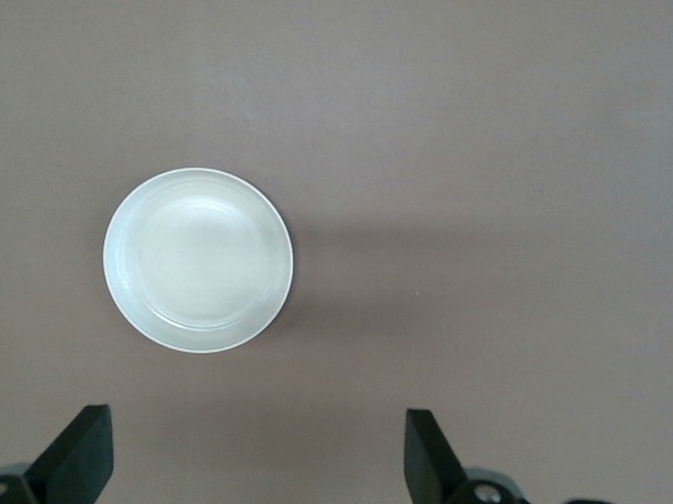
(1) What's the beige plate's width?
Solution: about 7.9 in
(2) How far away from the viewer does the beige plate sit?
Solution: about 21.4 in
